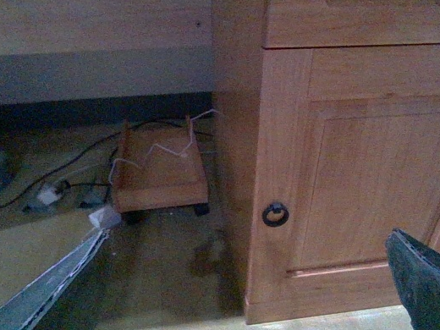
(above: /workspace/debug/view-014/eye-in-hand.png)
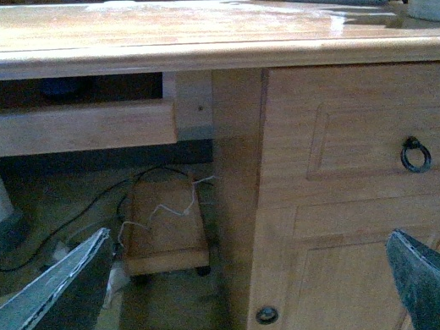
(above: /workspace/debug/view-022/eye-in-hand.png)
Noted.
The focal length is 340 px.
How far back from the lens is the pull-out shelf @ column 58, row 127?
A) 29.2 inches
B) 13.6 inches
B
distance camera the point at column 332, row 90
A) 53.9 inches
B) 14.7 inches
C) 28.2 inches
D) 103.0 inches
B
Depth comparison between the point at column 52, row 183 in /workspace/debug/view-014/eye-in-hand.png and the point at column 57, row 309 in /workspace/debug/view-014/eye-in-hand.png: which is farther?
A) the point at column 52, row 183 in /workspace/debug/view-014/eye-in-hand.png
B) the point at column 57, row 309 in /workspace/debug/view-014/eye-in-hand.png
A
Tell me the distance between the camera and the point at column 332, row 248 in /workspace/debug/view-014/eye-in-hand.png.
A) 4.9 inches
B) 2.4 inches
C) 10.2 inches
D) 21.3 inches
D
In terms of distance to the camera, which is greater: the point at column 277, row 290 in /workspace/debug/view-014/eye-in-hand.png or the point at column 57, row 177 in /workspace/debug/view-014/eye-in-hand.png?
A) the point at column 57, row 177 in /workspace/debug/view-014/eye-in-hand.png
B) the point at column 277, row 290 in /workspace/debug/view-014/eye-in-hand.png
A
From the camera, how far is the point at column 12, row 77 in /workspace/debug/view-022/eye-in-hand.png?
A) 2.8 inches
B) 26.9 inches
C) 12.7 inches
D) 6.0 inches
C
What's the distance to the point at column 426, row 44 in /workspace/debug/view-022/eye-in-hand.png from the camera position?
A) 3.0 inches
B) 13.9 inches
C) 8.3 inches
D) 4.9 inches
B
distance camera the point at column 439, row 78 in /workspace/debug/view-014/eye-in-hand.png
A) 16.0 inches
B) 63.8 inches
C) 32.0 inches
A
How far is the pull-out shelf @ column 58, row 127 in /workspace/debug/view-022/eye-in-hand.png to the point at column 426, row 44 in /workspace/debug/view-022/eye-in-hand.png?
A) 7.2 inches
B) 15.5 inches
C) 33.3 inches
B
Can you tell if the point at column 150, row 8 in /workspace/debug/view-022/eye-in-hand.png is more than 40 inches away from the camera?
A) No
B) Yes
A
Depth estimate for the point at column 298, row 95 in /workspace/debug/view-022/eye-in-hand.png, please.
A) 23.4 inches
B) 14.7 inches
B
